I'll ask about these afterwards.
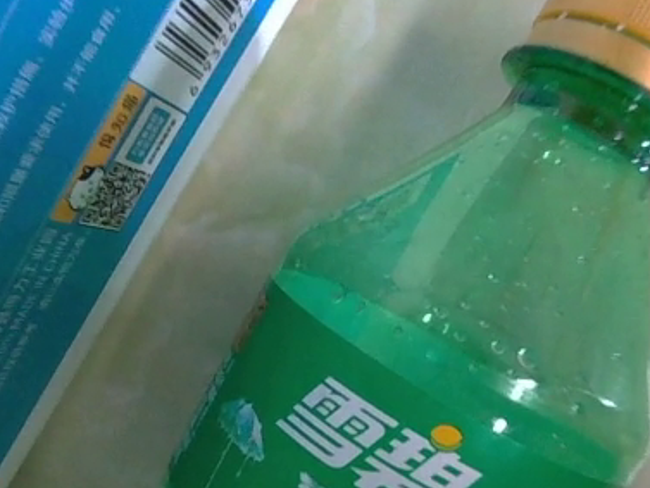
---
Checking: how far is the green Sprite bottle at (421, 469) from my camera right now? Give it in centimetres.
around 7.4 centimetres
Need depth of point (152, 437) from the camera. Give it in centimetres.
around 15.1 centimetres
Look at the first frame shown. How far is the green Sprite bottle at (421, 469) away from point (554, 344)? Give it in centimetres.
around 2.4 centimetres
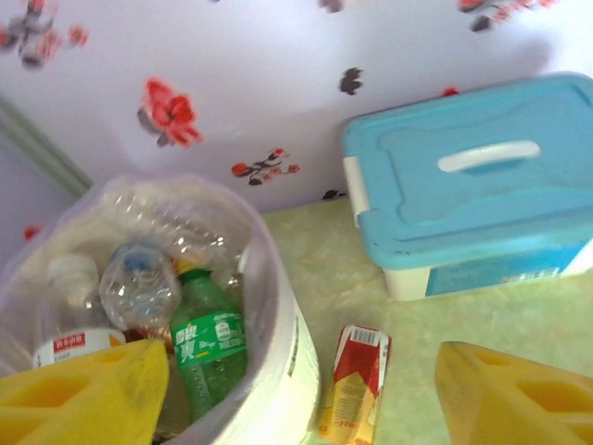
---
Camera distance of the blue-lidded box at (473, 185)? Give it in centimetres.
around 41.6 centimetres
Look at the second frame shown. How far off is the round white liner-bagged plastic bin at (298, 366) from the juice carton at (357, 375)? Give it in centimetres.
around 15.9 centimetres
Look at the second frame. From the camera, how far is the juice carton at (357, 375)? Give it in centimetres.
around 43.5 centimetres
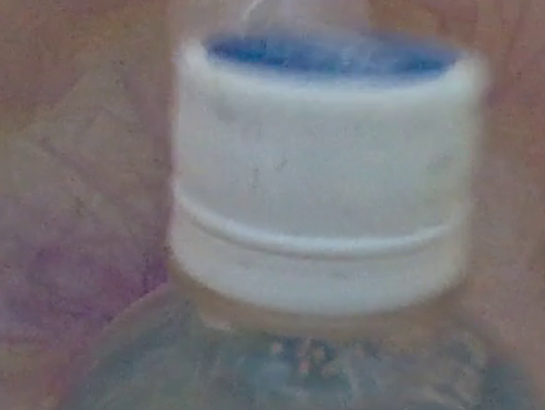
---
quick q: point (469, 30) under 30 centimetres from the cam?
yep
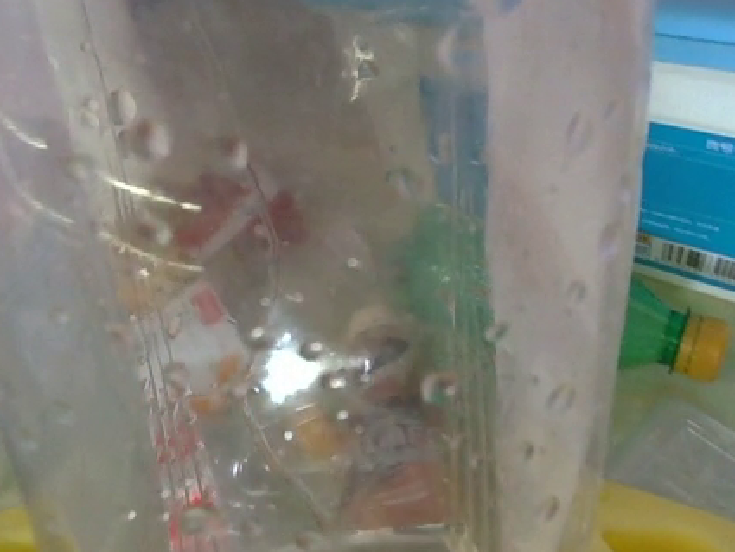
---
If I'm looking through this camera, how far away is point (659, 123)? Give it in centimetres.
around 29.1 centimetres
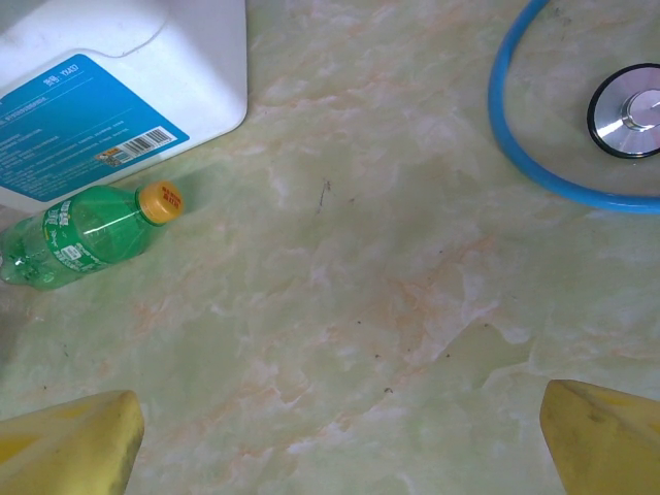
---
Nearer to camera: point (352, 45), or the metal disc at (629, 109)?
the metal disc at (629, 109)
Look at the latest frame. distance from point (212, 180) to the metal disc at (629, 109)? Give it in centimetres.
around 27.9 centimetres
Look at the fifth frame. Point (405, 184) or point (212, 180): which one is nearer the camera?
point (405, 184)
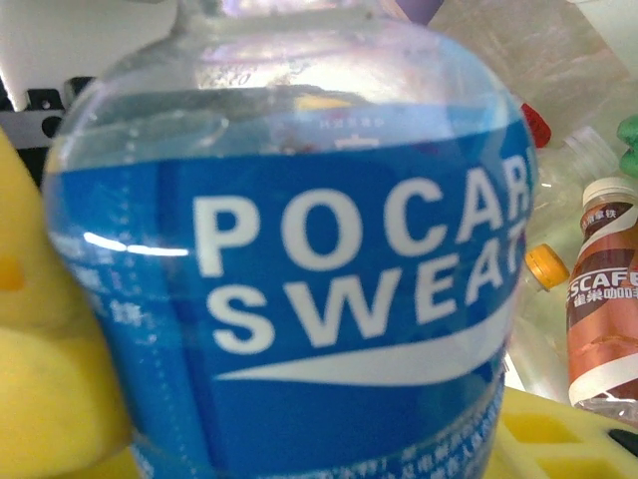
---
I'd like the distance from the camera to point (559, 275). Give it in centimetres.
around 26.0 centimetres
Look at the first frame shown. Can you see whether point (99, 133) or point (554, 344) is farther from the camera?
point (99, 133)
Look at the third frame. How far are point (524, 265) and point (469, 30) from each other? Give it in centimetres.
around 8.1 centimetres
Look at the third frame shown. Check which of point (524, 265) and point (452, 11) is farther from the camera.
point (524, 265)
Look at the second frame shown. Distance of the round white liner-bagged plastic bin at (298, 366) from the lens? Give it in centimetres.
around 30.7 centimetres
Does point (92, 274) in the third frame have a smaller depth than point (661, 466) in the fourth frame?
yep
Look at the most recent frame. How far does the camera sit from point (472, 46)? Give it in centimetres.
around 53.4 centimetres
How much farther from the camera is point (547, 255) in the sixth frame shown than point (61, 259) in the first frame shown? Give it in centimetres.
14.9 centimetres
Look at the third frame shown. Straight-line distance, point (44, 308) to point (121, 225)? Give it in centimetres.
around 3.6 centimetres
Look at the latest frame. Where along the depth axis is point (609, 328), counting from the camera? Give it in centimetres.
around 20.2 centimetres
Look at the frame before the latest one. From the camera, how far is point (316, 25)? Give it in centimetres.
around 34.7 centimetres
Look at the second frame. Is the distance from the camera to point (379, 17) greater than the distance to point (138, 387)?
yep
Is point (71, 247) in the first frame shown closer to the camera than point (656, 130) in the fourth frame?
yep
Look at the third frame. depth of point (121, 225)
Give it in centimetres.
around 23.2 centimetres
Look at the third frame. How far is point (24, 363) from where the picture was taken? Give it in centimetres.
around 22.9 centimetres
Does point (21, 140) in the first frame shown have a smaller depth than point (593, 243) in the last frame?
yep
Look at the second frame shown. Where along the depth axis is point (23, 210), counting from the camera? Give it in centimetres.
around 51.5 centimetres
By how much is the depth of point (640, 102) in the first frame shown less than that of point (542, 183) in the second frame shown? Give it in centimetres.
31.0 centimetres
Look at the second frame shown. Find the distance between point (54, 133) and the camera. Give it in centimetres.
around 54.0 centimetres
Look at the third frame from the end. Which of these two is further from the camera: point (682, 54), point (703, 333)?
point (703, 333)
